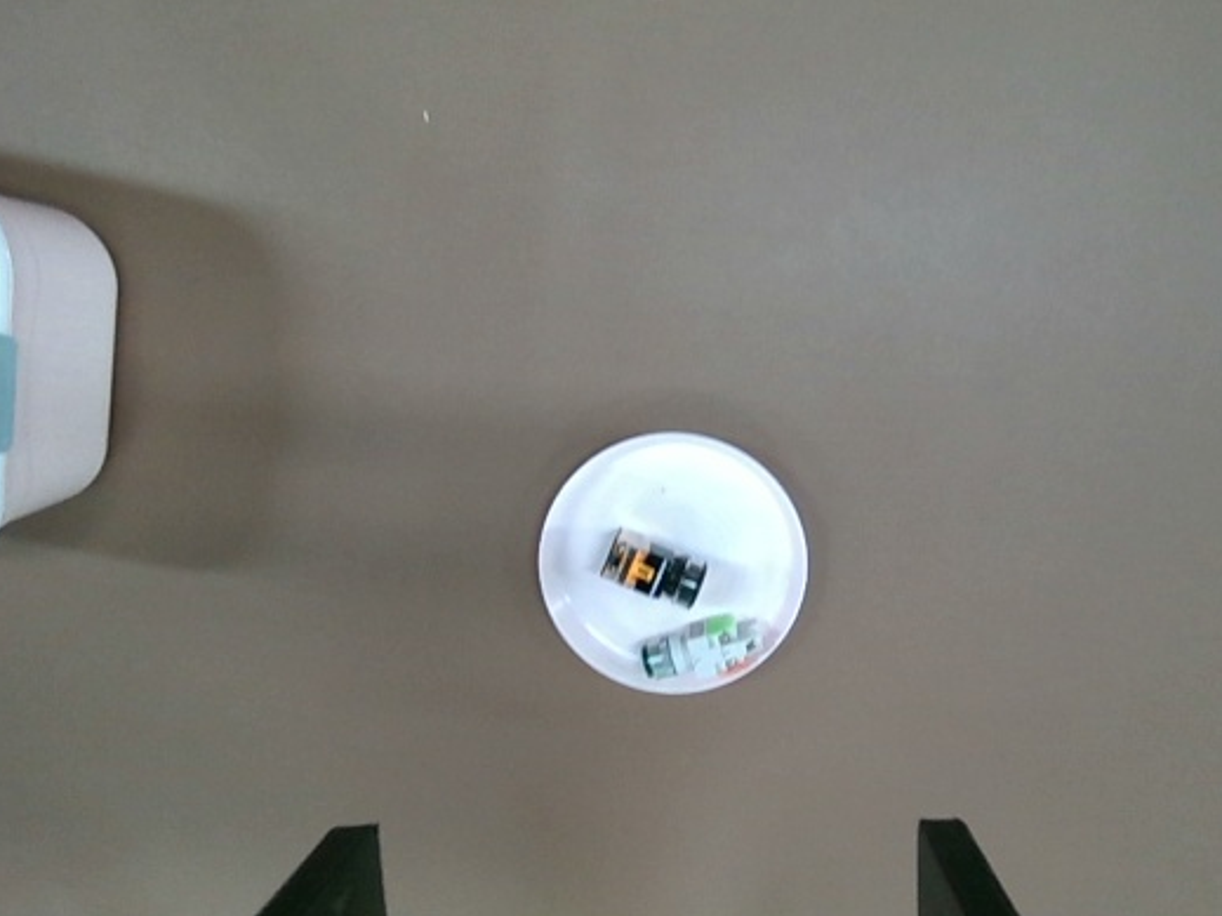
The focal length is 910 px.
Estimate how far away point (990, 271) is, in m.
0.600
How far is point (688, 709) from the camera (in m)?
0.667
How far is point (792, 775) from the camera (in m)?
0.677
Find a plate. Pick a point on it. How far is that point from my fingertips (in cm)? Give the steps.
Where the fingertips would meet: at (649, 839), depth ≈ 16.4 cm
Plate: at (686, 490), depth ≈ 62.9 cm
Forward = object depth − fingertip depth = 62.9 − 16.4 = 46.5 cm
Right of the fingertips ≈ -0.5 cm
Down from the fingertips ≈ -7.1 cm
Total distance = √(forward² + right² + down²) = √(46.5² + (-0.5)² + (-7.1)²) = 47.0 cm
